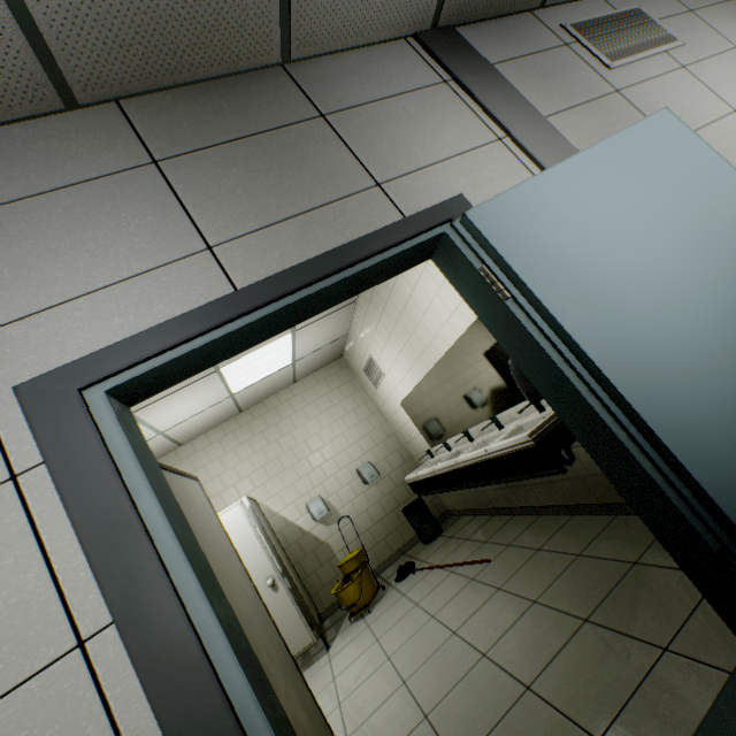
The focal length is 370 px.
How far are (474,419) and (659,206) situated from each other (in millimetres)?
2636

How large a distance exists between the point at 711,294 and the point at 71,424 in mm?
2465

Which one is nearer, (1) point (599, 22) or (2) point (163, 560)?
(2) point (163, 560)

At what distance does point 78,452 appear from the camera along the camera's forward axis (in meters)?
1.07

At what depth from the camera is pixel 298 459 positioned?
6016 mm

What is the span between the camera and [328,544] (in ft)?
18.5

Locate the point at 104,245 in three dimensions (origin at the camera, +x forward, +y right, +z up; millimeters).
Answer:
(1354, -971, 451)

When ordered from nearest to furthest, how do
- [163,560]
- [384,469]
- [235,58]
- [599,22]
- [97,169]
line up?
[163,560], [97,169], [235,58], [599,22], [384,469]

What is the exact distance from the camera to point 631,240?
1.64 metres

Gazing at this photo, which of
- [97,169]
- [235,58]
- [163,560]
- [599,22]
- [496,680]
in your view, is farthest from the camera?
[599,22]

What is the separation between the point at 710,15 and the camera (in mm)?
3070

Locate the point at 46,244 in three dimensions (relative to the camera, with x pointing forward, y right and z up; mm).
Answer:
(1317, -1151, 443)

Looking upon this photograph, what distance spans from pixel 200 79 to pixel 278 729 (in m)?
2.50

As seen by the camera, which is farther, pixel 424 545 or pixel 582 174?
pixel 424 545

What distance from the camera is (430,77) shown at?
81.9 inches

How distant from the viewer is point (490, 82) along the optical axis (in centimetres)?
211

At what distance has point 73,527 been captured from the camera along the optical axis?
39.6 inches

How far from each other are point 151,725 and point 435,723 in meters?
1.92

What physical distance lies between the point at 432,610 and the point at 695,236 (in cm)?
345

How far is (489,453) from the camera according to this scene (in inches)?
116

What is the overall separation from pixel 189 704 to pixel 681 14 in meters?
5.18

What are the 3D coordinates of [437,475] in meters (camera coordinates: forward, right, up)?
(4.16, 0.79, -1.22)

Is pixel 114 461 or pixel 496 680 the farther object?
pixel 496 680
